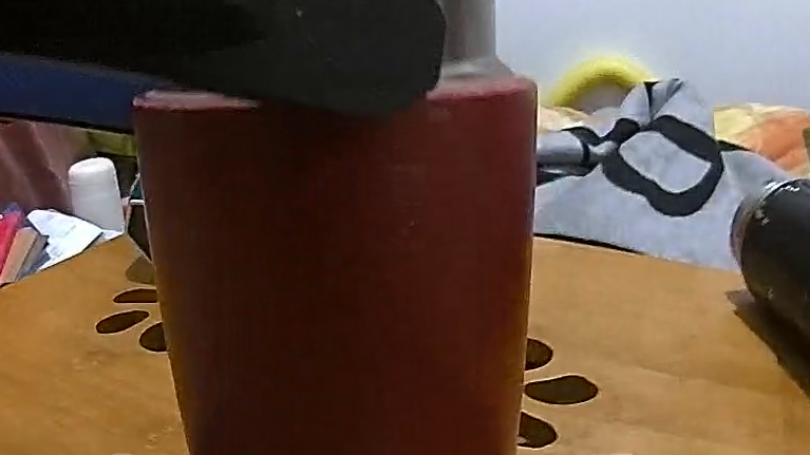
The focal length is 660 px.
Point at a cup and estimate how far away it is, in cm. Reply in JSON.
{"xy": [345, 360], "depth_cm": 8.3}
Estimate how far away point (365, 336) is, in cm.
8.2
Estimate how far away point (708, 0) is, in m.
1.381
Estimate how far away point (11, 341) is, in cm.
25.7
